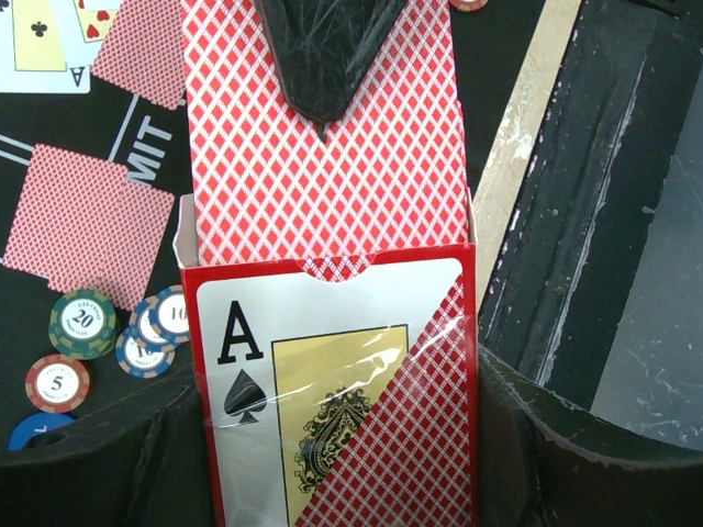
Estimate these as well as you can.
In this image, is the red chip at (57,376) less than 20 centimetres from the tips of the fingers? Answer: no
